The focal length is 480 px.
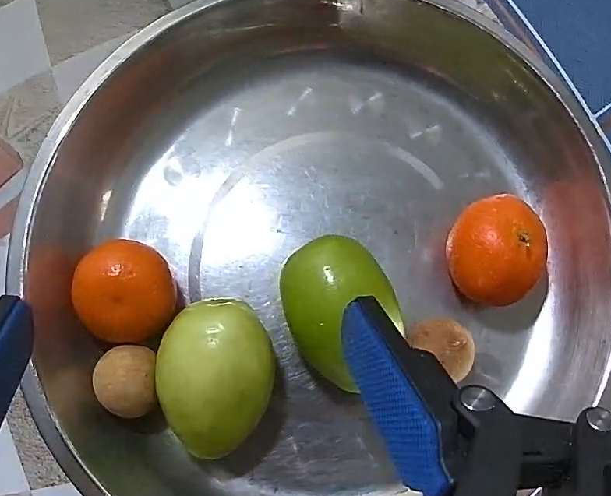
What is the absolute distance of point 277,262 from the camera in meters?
0.180

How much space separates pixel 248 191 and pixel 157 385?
0.083 m

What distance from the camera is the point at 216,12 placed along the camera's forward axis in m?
0.169

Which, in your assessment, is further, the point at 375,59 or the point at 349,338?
the point at 375,59

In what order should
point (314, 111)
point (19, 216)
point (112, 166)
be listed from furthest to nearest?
point (314, 111) → point (112, 166) → point (19, 216)

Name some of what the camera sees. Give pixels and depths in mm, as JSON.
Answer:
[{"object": "steel bowl", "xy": [575, 138], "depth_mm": 169}]

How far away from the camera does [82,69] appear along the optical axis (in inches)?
7.48

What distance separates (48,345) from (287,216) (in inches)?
3.93

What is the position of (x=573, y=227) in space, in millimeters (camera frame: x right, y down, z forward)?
(112, -4, 175)

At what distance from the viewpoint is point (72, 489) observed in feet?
0.504

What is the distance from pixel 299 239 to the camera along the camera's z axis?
0.183 metres

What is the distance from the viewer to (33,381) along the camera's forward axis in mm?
132

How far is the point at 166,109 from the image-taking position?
18.0cm

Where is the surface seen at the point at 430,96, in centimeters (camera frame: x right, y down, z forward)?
(5.7, -6.3, 19.6)

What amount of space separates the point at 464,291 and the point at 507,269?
0.020 meters

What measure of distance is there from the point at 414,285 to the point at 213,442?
9.3 cm

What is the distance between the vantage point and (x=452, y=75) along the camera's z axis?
0.624 feet
